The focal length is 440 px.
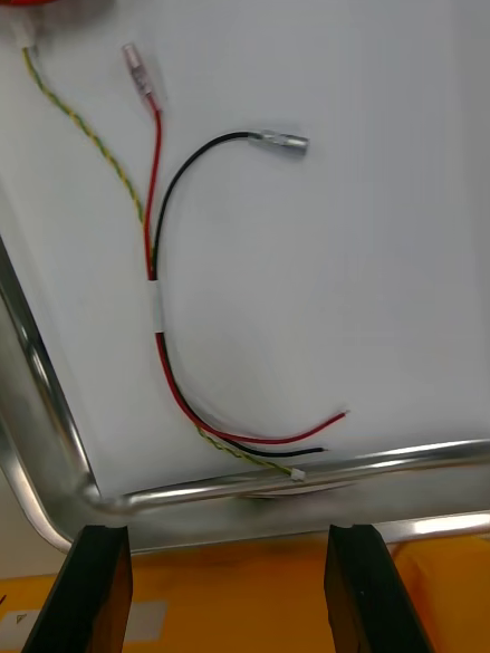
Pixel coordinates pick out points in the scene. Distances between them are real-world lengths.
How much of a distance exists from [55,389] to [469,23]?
0.22m

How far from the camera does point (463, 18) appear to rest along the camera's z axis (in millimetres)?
148

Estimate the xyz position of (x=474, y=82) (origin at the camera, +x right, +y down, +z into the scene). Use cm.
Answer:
(8.0, -8.5, 15.4)

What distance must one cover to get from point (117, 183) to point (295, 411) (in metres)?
0.12

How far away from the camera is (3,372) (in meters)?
0.18

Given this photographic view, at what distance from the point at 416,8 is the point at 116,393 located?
19.1 cm

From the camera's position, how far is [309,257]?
178 mm

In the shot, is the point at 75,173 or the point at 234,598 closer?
the point at 75,173

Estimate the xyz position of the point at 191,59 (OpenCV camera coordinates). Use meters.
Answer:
(-0.019, -0.097, 0.157)

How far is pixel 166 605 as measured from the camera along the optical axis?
0.21 metres

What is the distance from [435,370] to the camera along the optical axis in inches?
7.50

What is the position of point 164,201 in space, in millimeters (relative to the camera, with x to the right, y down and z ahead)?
(-32, -50, 174)

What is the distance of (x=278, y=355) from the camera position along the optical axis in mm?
193

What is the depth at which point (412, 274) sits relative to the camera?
0.582 feet

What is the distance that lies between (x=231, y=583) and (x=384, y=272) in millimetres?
168

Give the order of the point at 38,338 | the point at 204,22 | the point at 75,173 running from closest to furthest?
1. the point at 204,22
2. the point at 75,173
3. the point at 38,338

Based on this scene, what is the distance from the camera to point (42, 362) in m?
0.20

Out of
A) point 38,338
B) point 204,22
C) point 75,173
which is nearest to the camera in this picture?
point 204,22

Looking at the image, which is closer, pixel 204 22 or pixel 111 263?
pixel 204 22

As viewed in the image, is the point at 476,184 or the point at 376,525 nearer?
the point at 476,184

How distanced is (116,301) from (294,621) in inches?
6.19

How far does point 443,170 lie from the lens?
0.537ft

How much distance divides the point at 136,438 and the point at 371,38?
0.628 ft
